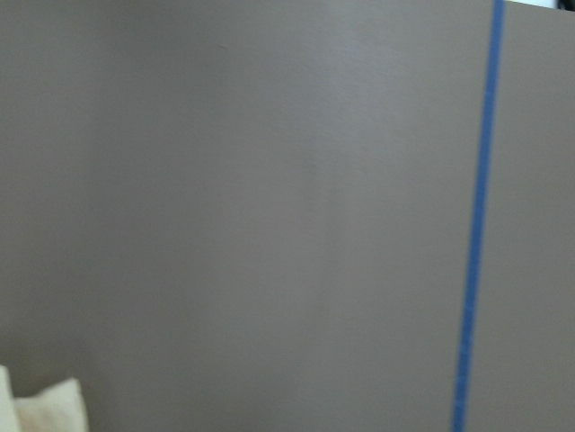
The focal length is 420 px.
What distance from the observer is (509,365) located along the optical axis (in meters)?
0.311

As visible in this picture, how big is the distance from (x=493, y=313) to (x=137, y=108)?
1.014 feet

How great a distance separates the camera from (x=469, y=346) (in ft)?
1.016

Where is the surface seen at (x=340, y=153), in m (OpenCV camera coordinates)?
(0.040, -0.047, 0.319)

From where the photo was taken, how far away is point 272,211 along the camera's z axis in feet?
1.011

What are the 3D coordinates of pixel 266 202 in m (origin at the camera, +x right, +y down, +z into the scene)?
(-0.017, -0.009, 0.309)

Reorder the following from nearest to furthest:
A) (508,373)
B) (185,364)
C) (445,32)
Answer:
(185,364) → (508,373) → (445,32)

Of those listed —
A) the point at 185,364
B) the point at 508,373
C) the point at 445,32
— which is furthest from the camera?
the point at 445,32

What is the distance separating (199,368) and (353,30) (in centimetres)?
28.1

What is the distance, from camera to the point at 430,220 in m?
0.319

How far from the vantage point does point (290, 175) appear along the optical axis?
313mm

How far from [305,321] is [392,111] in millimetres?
175

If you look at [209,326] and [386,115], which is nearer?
[209,326]

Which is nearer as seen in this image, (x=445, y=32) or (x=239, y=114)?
(x=239, y=114)

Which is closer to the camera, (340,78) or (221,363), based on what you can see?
(221,363)

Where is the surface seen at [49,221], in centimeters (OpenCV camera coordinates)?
(-16.8, 0.5, 29.3)

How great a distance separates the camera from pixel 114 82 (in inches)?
12.20

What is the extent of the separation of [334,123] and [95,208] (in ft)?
0.613

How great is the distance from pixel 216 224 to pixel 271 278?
0.184 ft

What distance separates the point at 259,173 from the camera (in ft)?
1.020

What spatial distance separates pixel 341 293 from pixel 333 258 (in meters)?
0.026

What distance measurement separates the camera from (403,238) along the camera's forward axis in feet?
1.034

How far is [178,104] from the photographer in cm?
31.2
